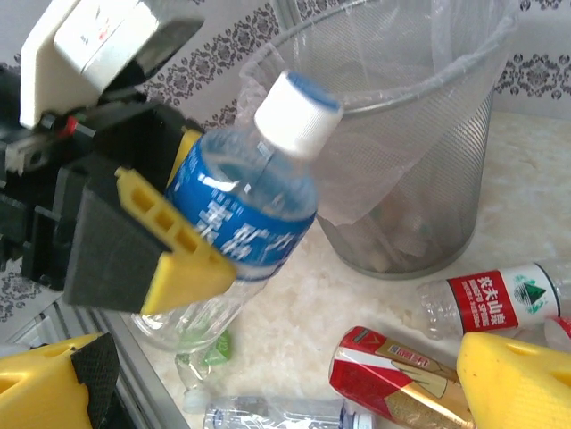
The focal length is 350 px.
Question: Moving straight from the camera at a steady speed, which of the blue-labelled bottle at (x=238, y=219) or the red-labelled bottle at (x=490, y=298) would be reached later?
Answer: the red-labelled bottle

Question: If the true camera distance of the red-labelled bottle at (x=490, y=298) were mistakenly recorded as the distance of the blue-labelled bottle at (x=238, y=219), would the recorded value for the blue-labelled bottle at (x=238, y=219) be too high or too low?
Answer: too high

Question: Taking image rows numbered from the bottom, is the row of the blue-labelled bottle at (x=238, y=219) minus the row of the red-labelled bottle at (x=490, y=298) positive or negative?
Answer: positive

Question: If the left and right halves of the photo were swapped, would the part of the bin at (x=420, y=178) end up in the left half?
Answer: yes

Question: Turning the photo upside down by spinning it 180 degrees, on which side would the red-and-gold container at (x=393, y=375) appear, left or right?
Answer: left

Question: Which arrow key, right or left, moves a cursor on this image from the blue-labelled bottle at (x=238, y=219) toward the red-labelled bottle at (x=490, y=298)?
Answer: right

